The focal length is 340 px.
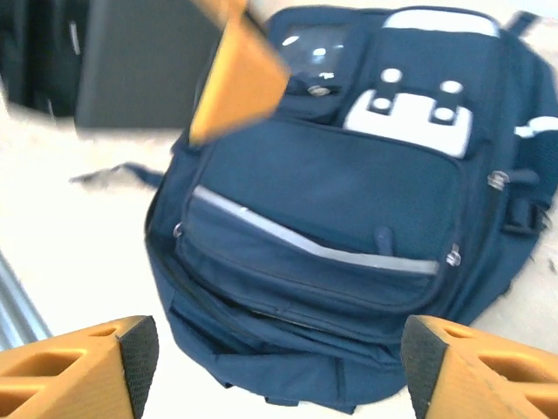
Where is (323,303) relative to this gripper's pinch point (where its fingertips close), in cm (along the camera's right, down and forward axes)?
(3.0, 3.4, 15.6)

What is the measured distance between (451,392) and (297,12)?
0.46 metres

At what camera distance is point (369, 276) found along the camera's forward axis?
0.24 metres

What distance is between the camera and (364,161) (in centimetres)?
28.8

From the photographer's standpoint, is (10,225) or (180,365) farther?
(10,225)

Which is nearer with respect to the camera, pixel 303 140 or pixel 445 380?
pixel 445 380

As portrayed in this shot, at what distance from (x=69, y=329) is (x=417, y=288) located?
344 mm

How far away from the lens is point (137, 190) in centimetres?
42.1

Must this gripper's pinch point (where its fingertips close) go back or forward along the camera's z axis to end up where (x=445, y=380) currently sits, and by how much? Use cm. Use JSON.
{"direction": "back", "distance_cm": 2.2}

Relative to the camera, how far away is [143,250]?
38.2cm

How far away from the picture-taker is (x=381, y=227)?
25.7cm

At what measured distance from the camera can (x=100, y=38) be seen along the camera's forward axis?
8.1 centimetres

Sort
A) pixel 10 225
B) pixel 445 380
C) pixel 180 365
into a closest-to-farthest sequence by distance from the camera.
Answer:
pixel 445 380
pixel 180 365
pixel 10 225

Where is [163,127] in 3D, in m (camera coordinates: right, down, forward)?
(-0.035, -0.024, 0.101)

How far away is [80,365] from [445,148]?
0.979ft

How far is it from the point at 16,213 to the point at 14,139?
13.7 centimetres

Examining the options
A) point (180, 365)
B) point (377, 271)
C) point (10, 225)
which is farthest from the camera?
point (10, 225)

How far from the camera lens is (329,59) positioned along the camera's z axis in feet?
1.27

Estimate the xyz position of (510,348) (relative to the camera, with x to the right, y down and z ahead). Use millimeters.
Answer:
(49, 30, 72)

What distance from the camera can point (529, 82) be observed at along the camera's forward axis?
32.3cm

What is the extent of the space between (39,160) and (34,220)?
0.10 meters

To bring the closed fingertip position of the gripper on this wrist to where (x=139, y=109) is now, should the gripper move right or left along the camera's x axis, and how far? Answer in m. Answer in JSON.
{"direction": "left", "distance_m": 0.041}

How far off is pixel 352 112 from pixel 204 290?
0.705ft

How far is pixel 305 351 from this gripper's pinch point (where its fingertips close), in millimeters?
181

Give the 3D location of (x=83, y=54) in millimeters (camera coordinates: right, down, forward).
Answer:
(-49, -39, 84)

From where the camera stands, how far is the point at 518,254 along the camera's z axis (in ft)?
0.81

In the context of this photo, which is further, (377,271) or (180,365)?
(180,365)
